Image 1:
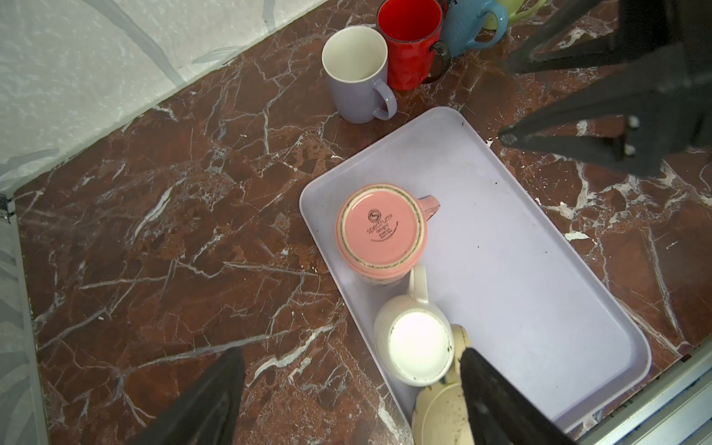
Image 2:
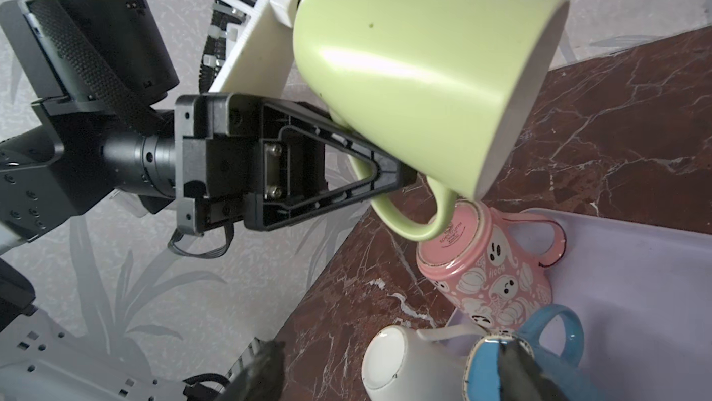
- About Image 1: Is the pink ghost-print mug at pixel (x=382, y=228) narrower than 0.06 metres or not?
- No.
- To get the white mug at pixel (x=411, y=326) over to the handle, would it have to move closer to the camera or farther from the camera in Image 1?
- Farther.
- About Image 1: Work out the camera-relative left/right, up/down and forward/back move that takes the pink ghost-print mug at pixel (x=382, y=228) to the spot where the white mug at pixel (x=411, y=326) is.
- 0.024 metres right, 0.079 metres down, 0.015 metres back.
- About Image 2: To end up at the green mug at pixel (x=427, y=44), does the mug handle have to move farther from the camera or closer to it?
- Closer.
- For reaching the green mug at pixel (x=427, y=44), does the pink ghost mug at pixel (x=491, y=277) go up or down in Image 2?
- Up.
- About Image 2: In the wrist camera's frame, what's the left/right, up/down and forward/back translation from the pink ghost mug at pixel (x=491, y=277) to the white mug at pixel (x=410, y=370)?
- 0.071 metres left, 0.065 metres down, 0.018 metres back.
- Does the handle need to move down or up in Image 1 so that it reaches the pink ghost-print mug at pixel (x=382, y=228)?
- Down.
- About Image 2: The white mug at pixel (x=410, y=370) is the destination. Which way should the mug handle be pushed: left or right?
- Left.
